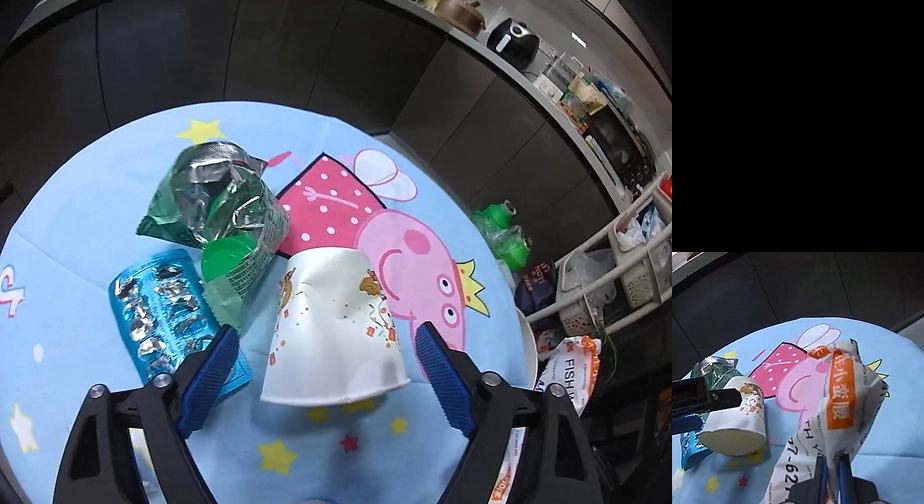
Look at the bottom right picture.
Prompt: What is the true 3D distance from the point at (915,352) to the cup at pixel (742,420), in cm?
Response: 21.8

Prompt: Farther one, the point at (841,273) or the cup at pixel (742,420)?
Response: point at (841,273)

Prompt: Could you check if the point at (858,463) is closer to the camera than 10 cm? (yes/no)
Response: No

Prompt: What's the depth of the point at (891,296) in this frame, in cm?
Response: 111.9

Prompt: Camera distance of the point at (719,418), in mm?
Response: 243

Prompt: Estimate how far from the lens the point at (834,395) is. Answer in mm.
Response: 114

